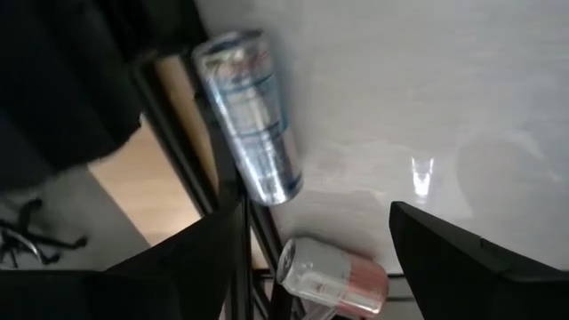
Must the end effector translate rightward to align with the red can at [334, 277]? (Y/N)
Y.
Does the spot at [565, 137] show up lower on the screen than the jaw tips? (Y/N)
N.
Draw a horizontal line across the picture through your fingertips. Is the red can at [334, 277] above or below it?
The red can at [334, 277] appears below the fingertips in the picture.
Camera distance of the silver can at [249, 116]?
The silver can at [249, 116] lies at roughly 20 centimetres from the camera.
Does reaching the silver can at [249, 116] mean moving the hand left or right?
In this image, the silver can at [249, 116] sits on the gripper's left.
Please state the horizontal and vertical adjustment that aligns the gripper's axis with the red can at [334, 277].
To center the red can at [334, 277] on the tool axis, the gripper moves 4 centimetres right and 17 centimetres down.
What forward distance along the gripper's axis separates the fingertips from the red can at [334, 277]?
In the pointing direction, the distance still to close between the jaws and the red can at [334, 277] is 15 centimetres.
